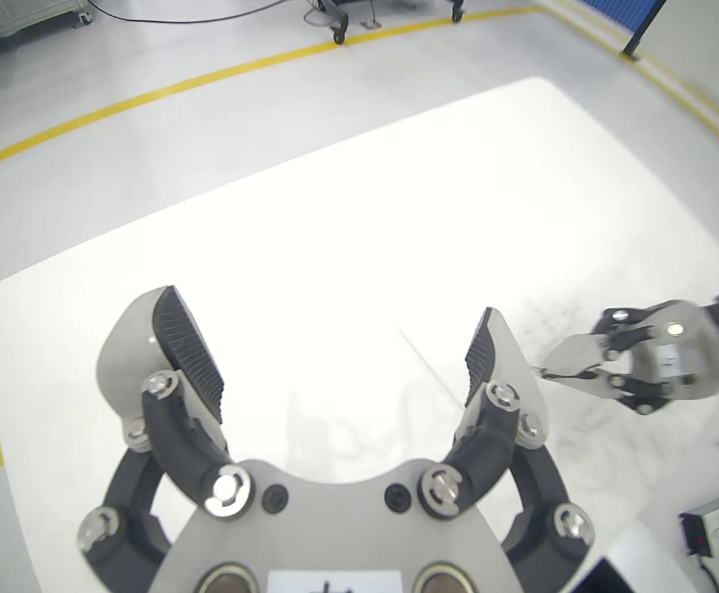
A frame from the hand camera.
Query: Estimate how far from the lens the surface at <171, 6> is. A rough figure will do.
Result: 187 cm.
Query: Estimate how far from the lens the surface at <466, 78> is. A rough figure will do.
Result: 182 cm.
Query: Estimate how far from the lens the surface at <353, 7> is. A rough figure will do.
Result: 206 cm.
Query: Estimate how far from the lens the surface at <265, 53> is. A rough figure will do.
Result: 173 cm.
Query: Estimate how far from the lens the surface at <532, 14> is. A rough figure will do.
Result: 230 cm.
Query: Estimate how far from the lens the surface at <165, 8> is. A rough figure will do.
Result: 186 cm.
